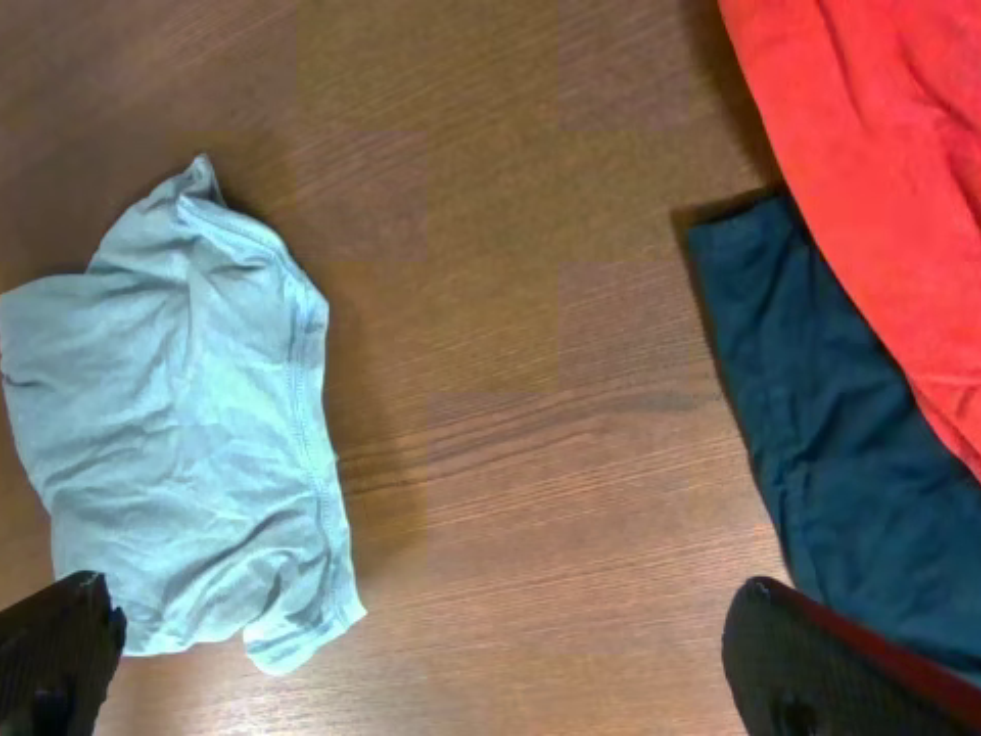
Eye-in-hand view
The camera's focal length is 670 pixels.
Prompt: Is the orange-red garment at 918,205 sitting left or right of the fingertips?
Response: Right.

Prompt: Say whether the arm needs to shift left or right to align with the navy garment at 855,471.
Response: Right.

Prompt: Tool tip moves 20 inches along its heading. Still short of the navy garment at 855,471 afterwards?
Response: No.

Prompt: How far forward, along the gripper's axis, is the orange-red garment at 918,205 from the tips of the jaws? No need to be exact. Write numbers in words.
Response: Eight inches.

